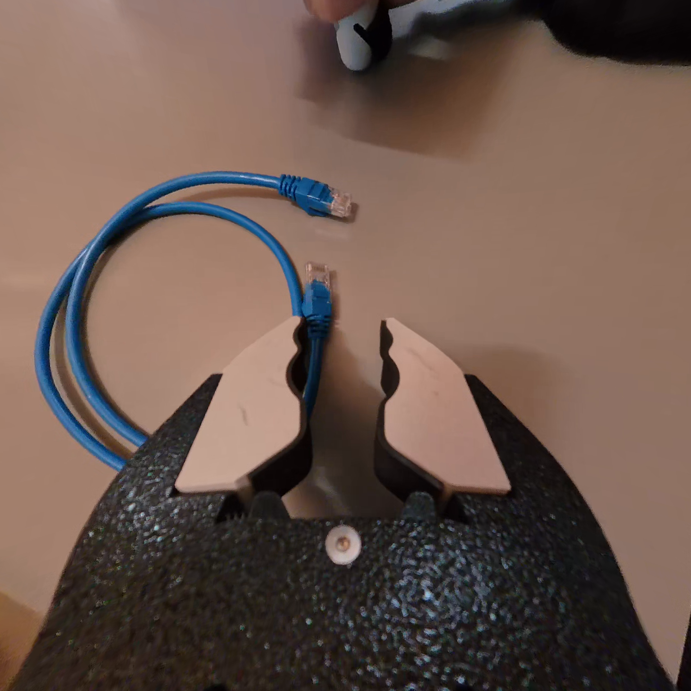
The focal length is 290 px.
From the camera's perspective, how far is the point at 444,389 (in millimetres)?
86

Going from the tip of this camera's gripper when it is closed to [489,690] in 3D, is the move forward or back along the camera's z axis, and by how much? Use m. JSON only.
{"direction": "back", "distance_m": 0.107}

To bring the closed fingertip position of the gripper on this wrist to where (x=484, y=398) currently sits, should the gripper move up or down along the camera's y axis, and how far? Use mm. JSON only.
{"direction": "down", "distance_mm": 26}

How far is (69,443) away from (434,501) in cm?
19.9

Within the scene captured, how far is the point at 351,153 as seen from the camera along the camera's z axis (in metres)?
0.171

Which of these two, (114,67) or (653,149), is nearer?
(653,149)

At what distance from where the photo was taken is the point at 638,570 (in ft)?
0.416

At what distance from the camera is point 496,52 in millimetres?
170

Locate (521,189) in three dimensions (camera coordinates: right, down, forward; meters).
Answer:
(0.095, -0.085, 0.157)

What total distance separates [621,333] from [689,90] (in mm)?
140

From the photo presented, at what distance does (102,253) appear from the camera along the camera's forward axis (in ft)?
0.579

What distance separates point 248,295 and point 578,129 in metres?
0.204

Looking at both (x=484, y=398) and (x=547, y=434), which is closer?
(x=484, y=398)

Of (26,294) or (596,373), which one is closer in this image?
(596,373)

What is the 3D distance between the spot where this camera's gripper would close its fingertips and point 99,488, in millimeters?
158

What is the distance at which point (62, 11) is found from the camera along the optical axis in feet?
0.681

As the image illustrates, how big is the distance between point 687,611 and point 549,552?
0.493ft

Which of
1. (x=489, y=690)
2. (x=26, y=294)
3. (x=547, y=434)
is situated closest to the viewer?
(x=489, y=690)

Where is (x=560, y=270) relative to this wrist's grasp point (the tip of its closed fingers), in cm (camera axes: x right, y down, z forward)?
(11.1, -2.8, 0.6)

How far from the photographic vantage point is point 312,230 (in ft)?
0.545

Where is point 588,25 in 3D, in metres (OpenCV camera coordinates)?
(0.131, -0.173, 0.156)

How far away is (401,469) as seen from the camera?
6.9 cm

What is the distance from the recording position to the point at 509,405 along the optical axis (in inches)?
5.60

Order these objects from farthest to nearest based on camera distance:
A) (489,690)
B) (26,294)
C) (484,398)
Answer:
(26,294)
(484,398)
(489,690)

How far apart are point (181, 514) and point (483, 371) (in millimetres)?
137

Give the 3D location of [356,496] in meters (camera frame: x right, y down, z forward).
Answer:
(0.005, 0.075, 0.143)

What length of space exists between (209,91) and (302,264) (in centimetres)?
13.5
